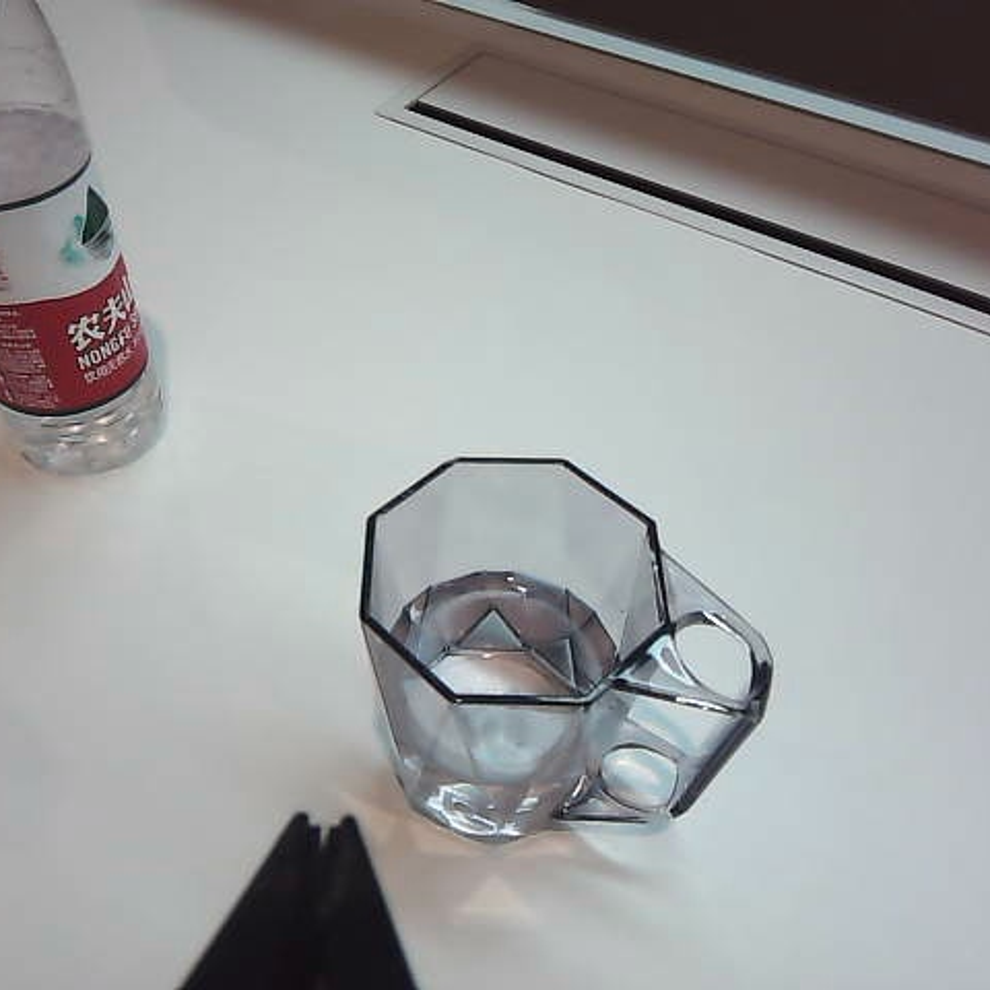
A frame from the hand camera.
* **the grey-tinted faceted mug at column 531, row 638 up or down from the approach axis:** Down.
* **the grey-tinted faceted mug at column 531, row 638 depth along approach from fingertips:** 17.7 cm.
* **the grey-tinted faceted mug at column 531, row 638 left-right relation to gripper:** Right.
